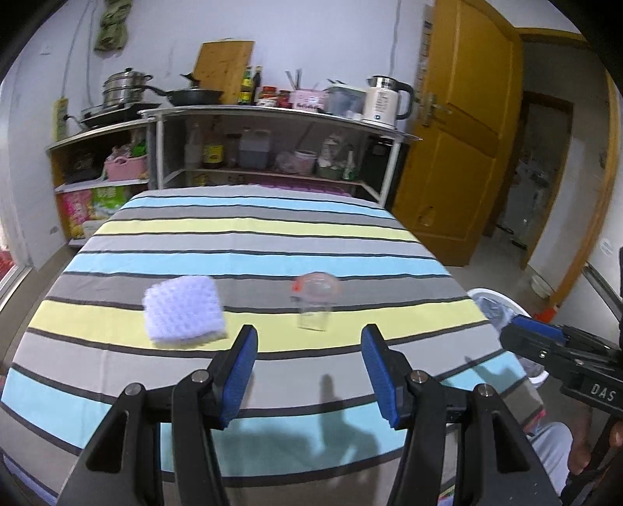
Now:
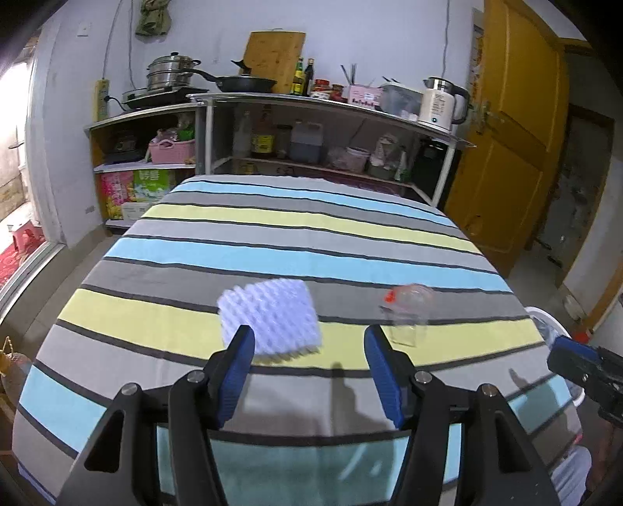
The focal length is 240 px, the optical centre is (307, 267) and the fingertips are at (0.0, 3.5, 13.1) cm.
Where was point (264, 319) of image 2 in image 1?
[172, 309]
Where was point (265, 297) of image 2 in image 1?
[173, 291]
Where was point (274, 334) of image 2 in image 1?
[181, 322]
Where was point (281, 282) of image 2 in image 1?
[186, 278]
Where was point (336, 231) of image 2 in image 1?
[261, 232]
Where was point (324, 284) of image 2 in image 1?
[241, 280]
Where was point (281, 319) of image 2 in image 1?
[186, 309]
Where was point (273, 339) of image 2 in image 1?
[180, 326]
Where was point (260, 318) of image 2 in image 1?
[169, 308]
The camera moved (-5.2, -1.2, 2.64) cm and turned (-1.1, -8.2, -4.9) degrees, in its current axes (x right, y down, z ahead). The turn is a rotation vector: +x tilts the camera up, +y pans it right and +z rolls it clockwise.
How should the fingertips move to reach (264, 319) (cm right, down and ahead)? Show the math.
In image 1: (172, 309)
Lens distortion: too large to triangulate
Estimated depth ~ 14.1 cm
Right of the camera = (x - centre x) * depth / focal length = (264 - 307) * 14.1 / 240 = -2.5 cm
Down from the camera = (y - centre y) * depth / focal length = (319 - 267) * 14.1 / 240 = 3.1 cm
Offset = (right, down, depth) - fingertips = (-2.5, 3.1, 14.1) - (0.0, 3.5, 13.1) = (-2.5, -0.4, 1.0) cm
Is that point where the fingertips would close? maybe
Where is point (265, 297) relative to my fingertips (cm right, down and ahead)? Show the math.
In image 1: (173, 291)
Lens distortion: too large to triangulate
Estimated depth ~ 14.7 cm
Right of the camera = (x - centre x) * depth / focal length = (265 - 307) * 14.7 / 240 = -2.6 cm
Down from the camera = (y - centre y) * depth / focal length = (297 - 267) * 14.7 / 240 = 1.8 cm
Offset = (right, down, depth) - fingertips = (-2.6, 1.8, 14.7) - (0.0, 3.5, 13.1) = (-2.6, -1.7, 1.6) cm
Is that point where the fingertips would close? no
